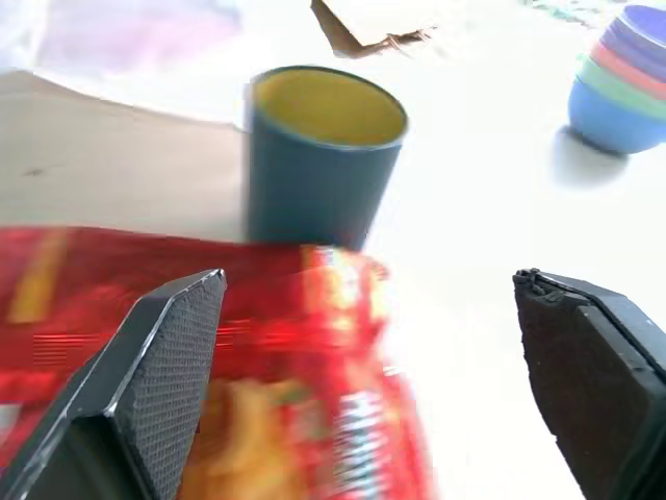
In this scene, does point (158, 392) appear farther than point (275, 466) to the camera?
No

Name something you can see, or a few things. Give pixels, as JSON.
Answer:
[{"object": "mug", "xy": [322, 156]}]

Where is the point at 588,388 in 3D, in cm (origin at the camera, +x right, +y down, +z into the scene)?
(4.6, 2.4, 7.1)

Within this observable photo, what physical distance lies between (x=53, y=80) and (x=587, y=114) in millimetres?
451

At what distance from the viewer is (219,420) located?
0.131 metres

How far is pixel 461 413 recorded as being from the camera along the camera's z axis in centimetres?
16.7

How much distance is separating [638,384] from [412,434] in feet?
0.340

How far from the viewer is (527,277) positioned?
0.097 m

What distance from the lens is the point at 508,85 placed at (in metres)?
0.455

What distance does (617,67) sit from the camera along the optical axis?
0.354m

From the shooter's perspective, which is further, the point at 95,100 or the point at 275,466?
the point at 95,100

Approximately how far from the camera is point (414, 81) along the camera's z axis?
16.18 inches

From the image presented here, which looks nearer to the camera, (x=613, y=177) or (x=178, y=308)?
(x=178, y=308)

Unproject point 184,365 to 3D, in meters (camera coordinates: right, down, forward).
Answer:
(-0.027, 0.022, 0.077)

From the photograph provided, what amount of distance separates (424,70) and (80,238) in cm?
38.6

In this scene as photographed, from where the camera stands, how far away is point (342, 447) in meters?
0.132

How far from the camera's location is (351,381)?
0.476 feet
